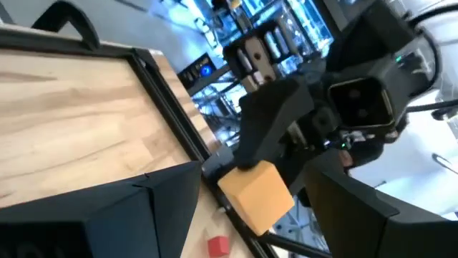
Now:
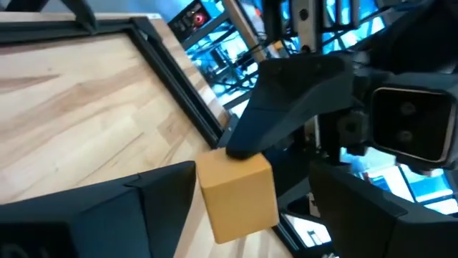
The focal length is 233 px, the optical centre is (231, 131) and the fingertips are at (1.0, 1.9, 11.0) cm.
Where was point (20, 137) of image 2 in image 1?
[8, 118]
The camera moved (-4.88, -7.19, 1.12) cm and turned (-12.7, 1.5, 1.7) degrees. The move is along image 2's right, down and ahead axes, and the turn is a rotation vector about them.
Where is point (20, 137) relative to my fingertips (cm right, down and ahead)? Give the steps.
Same point in image 1: (8, 118)
Lens distortion: small
With the camera's turn undone = (8, 118) rotated by (12.7, -1.5, -1.7) degrees = (-13, 71)
Shift in y = 71 − 137 = -66 px
Pixels from centre = 71 − 131 = -60 px
Depth = (focal length × move down − pixels from centre × move ahead) / shift = (233 × (-7.19) − (-60) × 1.12) / (-66) = (-1675.27 − (-67.2)) / (-66) = -1608.07 / (-66) = 24.4 cm
Right of the camera ≈ -22.4 cm
Down from the camera ≈ 0.7 cm
From the fingertips = (right, down, depth) − fingertips = (-22.4, 0.7, 24.4) − (1.0, 1.9, 11.0) = (-23.4, -1.2, 13.4) cm
Between the fingers? no
